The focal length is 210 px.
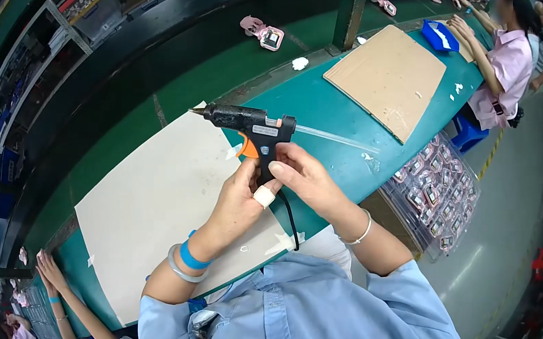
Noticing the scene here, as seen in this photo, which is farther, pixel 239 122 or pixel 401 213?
pixel 401 213

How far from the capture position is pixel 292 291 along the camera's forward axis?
0.302m

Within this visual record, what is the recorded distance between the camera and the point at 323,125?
41.2 centimetres

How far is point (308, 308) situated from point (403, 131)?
398 mm

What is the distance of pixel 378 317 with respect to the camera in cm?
18.1

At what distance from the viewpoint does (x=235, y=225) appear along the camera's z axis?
0.249 meters

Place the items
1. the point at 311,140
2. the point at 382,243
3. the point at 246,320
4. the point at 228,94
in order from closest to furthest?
the point at 246,320 < the point at 382,243 < the point at 311,140 < the point at 228,94

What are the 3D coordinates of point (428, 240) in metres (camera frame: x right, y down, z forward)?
(0.599, 0.274, 0.604)

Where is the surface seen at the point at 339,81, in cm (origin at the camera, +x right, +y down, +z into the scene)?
(15.5, -20.0, 43.2)

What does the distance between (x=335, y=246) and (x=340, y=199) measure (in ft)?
0.967

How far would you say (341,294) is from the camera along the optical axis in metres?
0.259

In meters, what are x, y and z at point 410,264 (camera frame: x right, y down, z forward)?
(0.229, 0.159, 0.263)

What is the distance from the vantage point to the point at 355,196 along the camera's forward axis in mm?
369

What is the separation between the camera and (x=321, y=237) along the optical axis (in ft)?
1.658

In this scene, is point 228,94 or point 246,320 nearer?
point 246,320

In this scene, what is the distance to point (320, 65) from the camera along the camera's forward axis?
45.1cm

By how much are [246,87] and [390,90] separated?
0.345 meters

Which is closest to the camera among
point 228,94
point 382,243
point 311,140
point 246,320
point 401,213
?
point 246,320

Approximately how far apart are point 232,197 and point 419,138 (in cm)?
42.2

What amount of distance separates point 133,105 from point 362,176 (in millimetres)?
604

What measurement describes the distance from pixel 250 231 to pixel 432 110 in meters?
0.519

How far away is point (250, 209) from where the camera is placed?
25.6 cm

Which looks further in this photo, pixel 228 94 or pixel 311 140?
pixel 228 94
